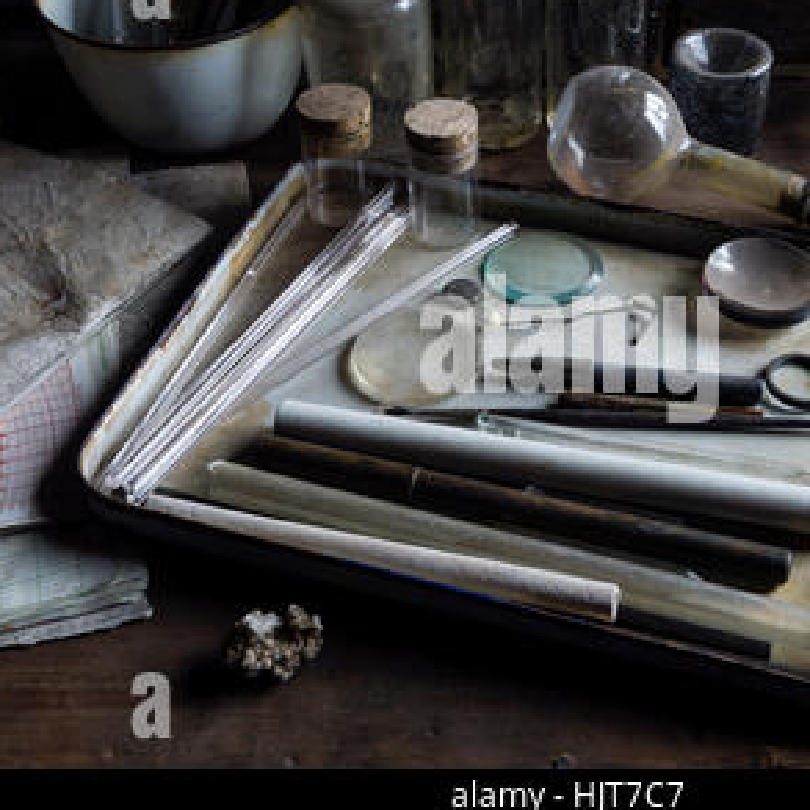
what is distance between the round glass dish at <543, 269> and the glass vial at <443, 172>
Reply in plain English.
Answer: Somewhere around 0.06m.
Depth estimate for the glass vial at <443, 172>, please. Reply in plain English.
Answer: The glass vial at <443, 172> sits about 0.76m away.
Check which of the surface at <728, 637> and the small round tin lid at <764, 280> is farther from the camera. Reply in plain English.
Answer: It would be the small round tin lid at <764, 280>.
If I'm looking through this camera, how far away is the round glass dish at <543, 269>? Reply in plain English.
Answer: That's 0.77m.
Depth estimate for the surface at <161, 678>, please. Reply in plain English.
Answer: Roughly 0.64m from the viewpoint.
